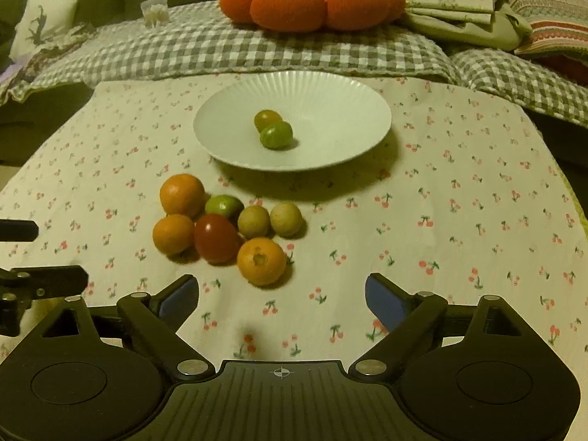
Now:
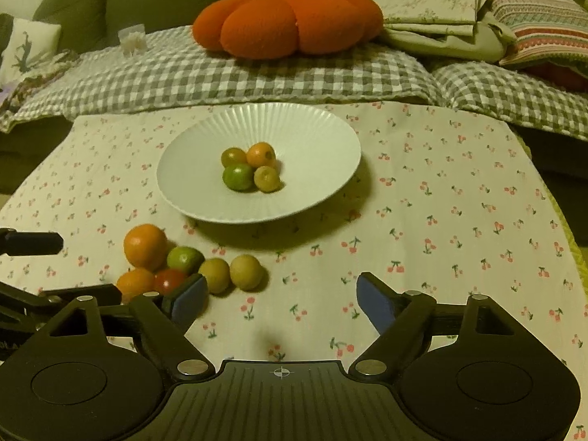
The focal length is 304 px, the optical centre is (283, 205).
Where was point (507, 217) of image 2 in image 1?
[523, 187]
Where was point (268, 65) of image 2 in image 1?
[295, 38]
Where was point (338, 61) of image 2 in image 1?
[363, 38]
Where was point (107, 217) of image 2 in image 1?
[136, 172]
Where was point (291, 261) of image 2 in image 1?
[328, 212]
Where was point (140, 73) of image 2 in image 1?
[166, 42]
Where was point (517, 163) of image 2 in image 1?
[531, 142]
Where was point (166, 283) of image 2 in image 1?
[208, 227]
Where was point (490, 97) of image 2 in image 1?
[506, 81]
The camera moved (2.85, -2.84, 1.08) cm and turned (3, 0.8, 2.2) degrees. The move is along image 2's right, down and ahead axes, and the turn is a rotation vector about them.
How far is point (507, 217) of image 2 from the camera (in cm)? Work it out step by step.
Match in image 1: (523, 187)
Lens distortion: too large to triangulate
Estimated depth ~ 25.4 cm
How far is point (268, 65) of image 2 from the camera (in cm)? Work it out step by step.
Match in image 1: (295, 38)
Lens distortion: too large to triangulate
Estimated depth ~ 46.9 cm
